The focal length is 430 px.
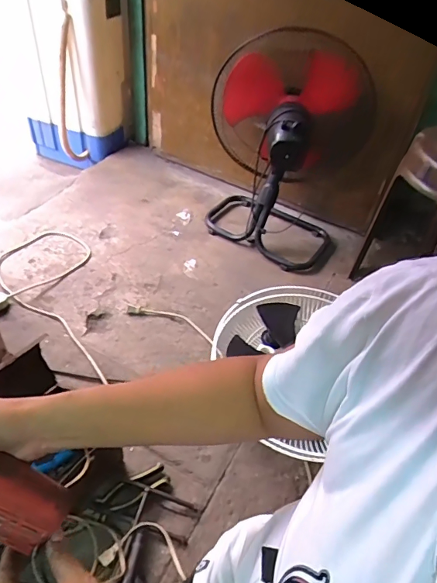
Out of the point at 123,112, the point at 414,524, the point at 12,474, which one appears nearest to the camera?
the point at 414,524

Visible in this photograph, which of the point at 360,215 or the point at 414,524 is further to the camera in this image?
the point at 360,215

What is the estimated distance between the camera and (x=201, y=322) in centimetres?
112.4

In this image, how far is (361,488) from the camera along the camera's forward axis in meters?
0.230

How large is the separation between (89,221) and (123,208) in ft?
0.398

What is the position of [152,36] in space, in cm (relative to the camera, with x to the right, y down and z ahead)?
(-19.7, -75.7, 129.1)

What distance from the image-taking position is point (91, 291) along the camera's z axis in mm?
1162

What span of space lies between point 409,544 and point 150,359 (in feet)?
2.817

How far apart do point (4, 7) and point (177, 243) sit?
2.955ft

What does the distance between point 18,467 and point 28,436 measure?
1.09 inches

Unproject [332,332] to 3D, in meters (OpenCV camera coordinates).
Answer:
(0.071, 0.025, 0.270)

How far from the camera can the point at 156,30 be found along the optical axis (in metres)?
1.266

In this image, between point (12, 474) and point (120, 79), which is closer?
point (12, 474)

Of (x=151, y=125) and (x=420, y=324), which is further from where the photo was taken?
(x=151, y=125)

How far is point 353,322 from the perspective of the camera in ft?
0.844

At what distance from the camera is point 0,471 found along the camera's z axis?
1.121ft

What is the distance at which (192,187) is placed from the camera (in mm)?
1542

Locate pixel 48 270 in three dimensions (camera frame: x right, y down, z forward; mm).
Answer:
(-473, -57, 1208)

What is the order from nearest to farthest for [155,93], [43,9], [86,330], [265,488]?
[265,488], [86,330], [43,9], [155,93]

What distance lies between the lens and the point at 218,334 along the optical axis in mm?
1008

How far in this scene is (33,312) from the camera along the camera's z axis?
1087mm

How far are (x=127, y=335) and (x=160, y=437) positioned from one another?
0.686 metres

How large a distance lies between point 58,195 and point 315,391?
4.476ft
